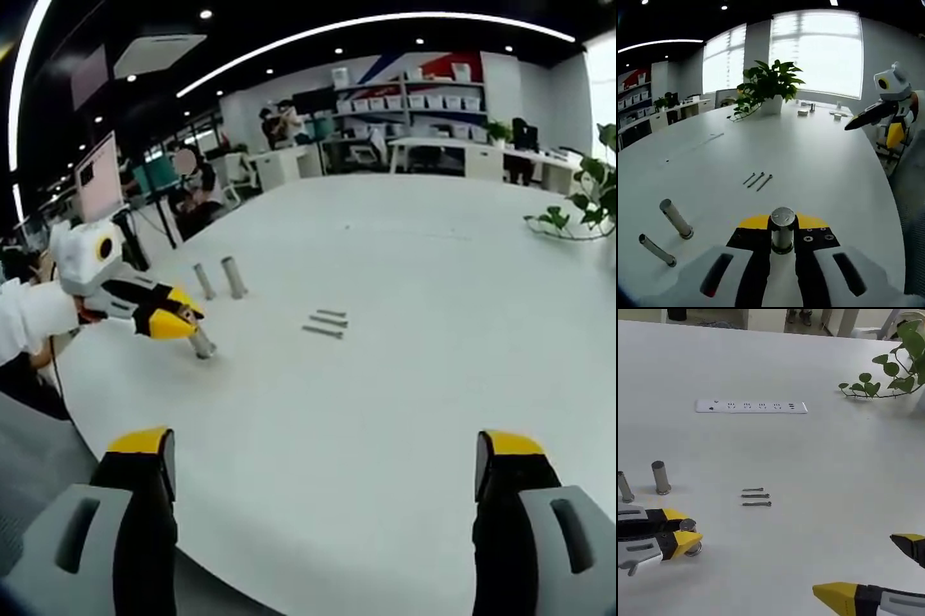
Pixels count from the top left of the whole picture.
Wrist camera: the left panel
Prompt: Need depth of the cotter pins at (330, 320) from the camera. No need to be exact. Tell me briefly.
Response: 33 centimeters.

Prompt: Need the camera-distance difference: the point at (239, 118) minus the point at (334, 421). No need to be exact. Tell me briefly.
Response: My estimate is 459 centimeters.

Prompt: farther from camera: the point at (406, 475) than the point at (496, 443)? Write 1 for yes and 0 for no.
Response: 1

